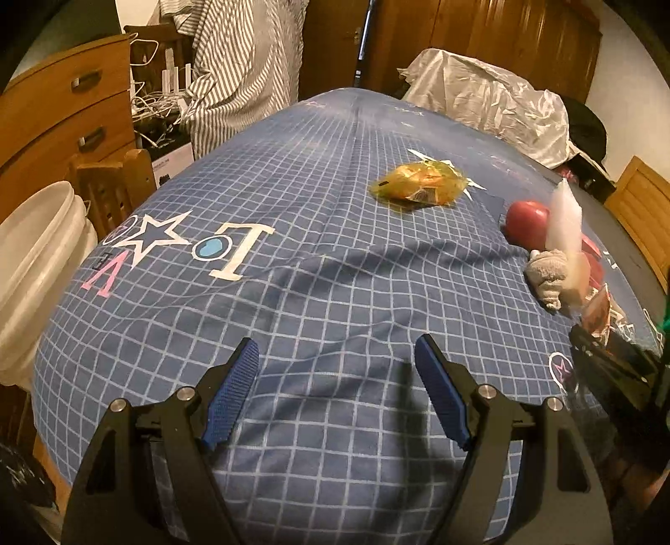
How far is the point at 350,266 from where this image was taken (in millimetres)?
163

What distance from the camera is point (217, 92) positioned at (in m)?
0.81

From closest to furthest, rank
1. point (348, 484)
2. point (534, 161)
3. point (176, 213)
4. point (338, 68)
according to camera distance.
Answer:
point (348, 484)
point (176, 213)
point (534, 161)
point (338, 68)

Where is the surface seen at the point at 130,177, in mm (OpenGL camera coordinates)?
(-242, 118, -211)

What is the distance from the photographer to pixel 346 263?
0.532ft

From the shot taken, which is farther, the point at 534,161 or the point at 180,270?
the point at 534,161

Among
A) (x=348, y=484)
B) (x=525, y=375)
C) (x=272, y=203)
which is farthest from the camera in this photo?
(x=272, y=203)

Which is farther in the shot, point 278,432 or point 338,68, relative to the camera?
point 338,68

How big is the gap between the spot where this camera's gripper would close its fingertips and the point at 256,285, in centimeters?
5.4

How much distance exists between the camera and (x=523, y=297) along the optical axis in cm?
18.5

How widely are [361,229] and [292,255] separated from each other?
69mm

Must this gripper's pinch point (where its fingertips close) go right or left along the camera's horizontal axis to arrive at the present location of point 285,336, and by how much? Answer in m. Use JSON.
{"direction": "left", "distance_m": 0.025}

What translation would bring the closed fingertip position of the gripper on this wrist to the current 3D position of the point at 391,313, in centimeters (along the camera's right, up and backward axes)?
(3.2, 1.4, -1.7)

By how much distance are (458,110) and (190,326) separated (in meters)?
1.64

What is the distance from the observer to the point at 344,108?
55.6 centimetres

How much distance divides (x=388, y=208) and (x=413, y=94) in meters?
1.35

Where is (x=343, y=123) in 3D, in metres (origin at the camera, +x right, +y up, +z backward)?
(0.011, 0.298, -0.436)

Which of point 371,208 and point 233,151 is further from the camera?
point 233,151

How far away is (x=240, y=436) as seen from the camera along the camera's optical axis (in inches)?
3.43

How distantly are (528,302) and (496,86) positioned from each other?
5.222 ft

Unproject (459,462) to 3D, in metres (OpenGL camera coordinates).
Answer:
(0.060, -0.091, -0.092)

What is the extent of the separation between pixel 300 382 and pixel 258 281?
6.0cm

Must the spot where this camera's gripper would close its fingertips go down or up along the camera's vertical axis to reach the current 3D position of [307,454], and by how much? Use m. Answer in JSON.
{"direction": "down", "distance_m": 0.039}

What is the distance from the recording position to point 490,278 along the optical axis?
194mm

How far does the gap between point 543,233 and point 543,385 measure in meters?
0.20

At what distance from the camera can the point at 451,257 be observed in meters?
0.20

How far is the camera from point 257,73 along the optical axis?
3.184 feet
